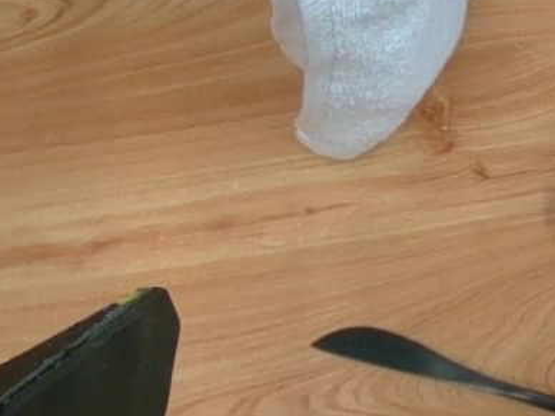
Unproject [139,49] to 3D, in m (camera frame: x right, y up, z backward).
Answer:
(-0.062, 0.074, -0.450)

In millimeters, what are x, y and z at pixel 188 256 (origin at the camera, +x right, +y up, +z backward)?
(-36, -21, -413)

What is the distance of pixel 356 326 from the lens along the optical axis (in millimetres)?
389

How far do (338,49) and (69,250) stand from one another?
6.89 inches

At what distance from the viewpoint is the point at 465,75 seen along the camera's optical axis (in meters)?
0.41

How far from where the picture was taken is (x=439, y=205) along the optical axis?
1.307ft

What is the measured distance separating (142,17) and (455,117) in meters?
0.16

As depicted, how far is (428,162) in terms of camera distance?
0.41 meters

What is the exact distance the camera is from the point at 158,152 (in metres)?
0.43

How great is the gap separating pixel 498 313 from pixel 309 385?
0.08m

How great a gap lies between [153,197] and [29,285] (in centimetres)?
6.4

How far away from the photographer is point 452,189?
15.73 inches

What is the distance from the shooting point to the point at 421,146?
409mm

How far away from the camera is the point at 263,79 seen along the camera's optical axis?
434 millimetres

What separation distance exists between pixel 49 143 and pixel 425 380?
0.20 metres

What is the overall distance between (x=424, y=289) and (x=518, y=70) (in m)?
0.11

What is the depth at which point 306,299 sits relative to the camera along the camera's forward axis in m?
0.40

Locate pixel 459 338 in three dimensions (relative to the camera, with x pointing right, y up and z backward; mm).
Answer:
(76, -54, -379)
